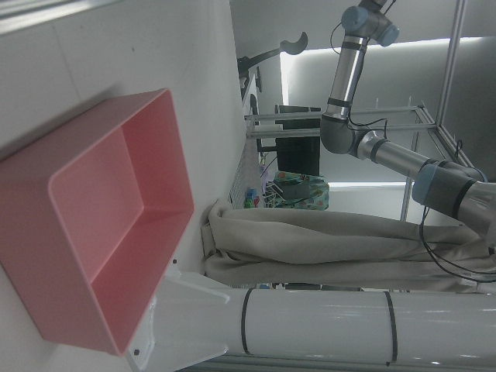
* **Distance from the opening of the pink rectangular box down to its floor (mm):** 100 millimetres
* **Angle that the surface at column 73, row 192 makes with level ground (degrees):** 1 deg
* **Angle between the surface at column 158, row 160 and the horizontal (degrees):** 90 deg
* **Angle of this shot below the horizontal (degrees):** 10 deg
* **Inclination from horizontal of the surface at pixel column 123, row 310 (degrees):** 87 deg
